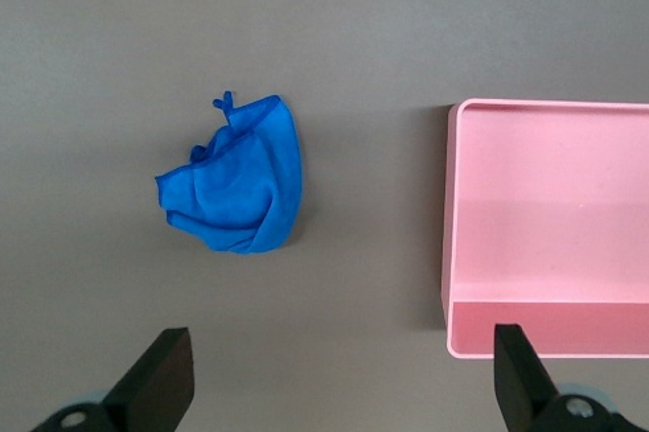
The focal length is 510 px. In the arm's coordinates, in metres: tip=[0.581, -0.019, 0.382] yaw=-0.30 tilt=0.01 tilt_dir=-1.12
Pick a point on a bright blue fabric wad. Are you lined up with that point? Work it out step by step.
Bright blue fabric wad: at (234, 198)
Going straight down, the gripper lands at: (362, 160)
Offset right in the image ≈ -0.128 m
Offset up in the image ≈ -0.031 m
Image right, in the arm's axes = (cos(yaw), sin(yaw)) = (cos(-0.30), sin(-0.30)) = (0.955, -0.296)
Image up, in the arm's axes = (-sin(yaw), cos(yaw)) = (0.296, 0.955)
Move = offset right × image right + offset up × image up = -0.128 × (0.955, -0.296) + (-0.031) × (0.296, 0.955) = (-0.131, 0.008) m
New position = tip + move = (0.581, -0.019) + (-0.131, 0.008) = (0.450, -0.011) m
Length of the move = √((-0.131)² + 0.008²) = 0.131 m
Lined up (within 0.02 m)? 0.131 ≥ 0.02, so no
